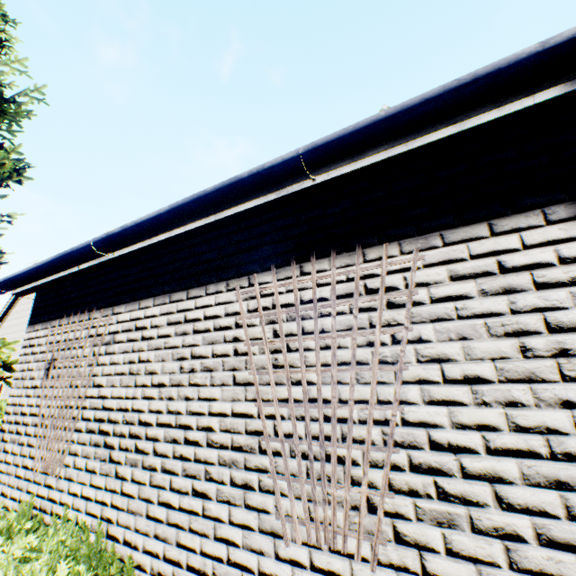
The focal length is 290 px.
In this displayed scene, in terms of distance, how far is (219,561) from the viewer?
6.62ft

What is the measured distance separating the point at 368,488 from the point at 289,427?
60 cm

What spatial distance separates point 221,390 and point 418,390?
1.51 meters

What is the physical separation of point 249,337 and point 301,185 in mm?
1314

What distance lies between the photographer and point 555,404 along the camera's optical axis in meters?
1.39

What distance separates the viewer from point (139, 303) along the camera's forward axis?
10.7 ft

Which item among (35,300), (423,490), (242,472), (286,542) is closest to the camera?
(423,490)

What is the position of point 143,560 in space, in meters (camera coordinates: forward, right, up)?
(2.33, -1.17, -2.21)

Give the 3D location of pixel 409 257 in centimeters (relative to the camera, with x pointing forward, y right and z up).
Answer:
(190, 80, 20)

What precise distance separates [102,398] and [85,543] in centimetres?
124

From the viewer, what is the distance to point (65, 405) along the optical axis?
3.43m

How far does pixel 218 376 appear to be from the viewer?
2443 mm

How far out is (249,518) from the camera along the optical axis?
199 centimetres

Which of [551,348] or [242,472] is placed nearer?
[551,348]

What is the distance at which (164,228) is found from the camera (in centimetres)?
285

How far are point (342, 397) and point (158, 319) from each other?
209cm

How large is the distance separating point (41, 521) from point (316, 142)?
468 centimetres

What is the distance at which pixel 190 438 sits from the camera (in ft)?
7.93

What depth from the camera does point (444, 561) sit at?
1443 millimetres

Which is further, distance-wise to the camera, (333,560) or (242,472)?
(242,472)

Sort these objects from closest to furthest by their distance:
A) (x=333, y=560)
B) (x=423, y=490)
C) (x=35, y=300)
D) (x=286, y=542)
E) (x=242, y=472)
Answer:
(x=423, y=490) → (x=333, y=560) → (x=286, y=542) → (x=242, y=472) → (x=35, y=300)

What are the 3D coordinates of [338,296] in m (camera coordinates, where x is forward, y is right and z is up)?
(2.09, 0.37, -0.06)

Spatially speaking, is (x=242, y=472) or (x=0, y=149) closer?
(x=242, y=472)
